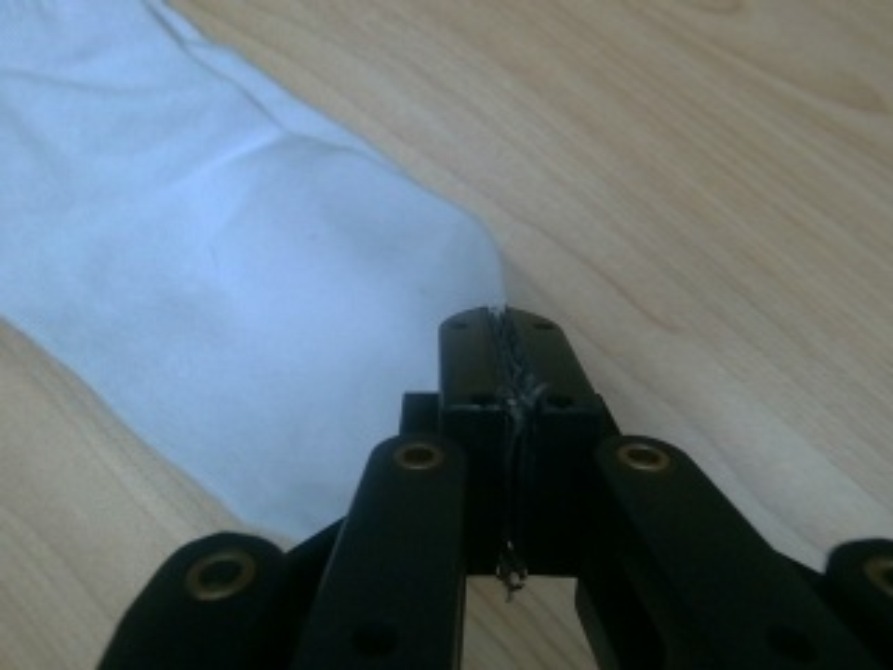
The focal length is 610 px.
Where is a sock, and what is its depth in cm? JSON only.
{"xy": [166, 280], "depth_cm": 15.1}
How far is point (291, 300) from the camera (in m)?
0.15
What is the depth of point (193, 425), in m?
0.14
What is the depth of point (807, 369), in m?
0.15
